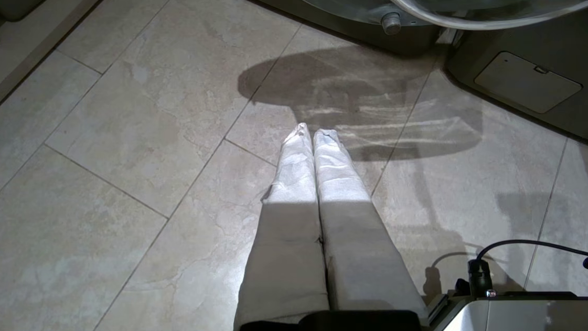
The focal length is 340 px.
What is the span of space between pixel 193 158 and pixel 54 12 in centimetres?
49.5

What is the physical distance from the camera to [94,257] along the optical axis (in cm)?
64.0

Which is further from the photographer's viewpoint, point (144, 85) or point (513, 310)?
point (144, 85)

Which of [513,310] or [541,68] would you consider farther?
[541,68]

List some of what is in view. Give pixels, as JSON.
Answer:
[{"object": "black cable", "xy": [527, 241]}]

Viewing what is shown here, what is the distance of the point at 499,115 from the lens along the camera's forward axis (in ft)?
2.582

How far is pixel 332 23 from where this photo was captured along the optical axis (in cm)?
80.8

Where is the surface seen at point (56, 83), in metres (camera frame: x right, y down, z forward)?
(-0.548, -0.189, 0.761)

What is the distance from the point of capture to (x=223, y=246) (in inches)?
26.03

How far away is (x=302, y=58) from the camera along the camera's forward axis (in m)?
0.818

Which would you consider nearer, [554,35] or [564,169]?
[554,35]

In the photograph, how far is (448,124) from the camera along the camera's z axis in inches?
30.48

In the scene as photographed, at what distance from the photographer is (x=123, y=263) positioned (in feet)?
2.097

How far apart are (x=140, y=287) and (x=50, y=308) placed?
0.544ft

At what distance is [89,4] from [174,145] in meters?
0.436

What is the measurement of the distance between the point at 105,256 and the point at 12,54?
1.657 ft

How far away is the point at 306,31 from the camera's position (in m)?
0.844

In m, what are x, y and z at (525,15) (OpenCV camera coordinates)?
(0.216, -0.140, 0.326)
